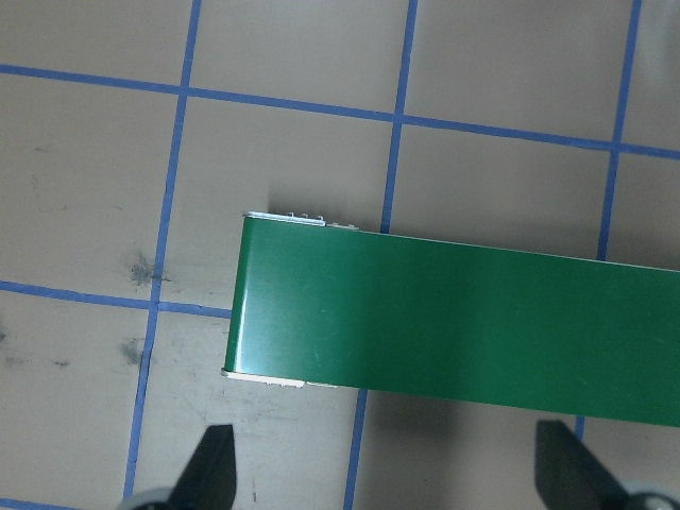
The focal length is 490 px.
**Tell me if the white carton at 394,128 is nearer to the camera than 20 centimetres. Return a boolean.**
not in view

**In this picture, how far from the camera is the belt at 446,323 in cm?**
47.1

